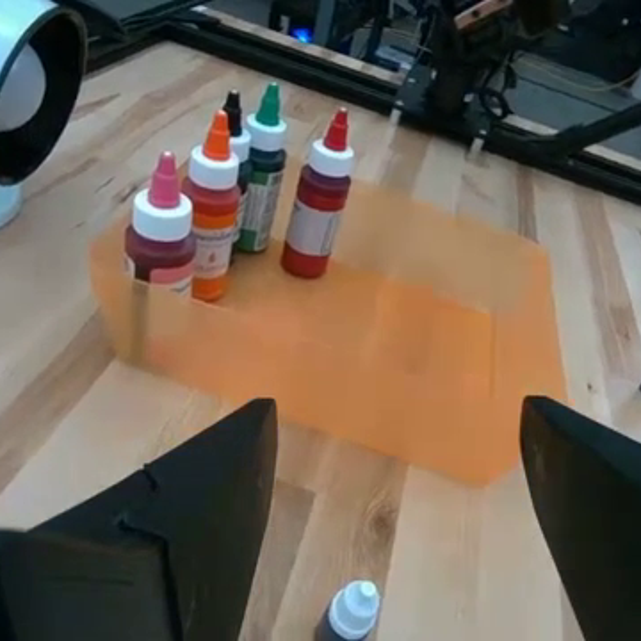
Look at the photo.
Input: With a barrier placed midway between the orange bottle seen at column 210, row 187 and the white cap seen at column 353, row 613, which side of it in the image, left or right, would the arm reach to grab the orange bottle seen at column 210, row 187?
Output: left
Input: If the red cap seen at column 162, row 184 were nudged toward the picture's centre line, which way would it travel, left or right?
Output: right
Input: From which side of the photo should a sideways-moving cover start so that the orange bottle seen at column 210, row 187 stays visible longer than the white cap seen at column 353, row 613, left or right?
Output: right
